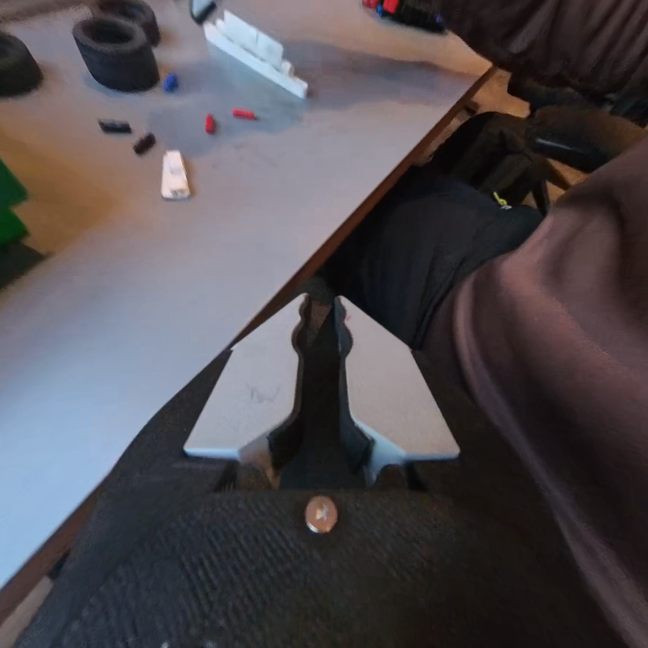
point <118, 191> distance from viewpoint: 159 millimeters
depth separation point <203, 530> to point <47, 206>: 99 millimeters
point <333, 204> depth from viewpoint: 188 millimeters
